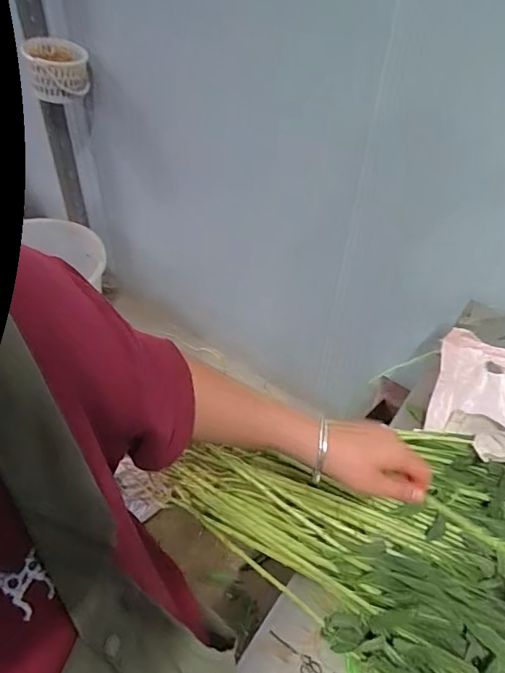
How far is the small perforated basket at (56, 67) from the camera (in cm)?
134.4
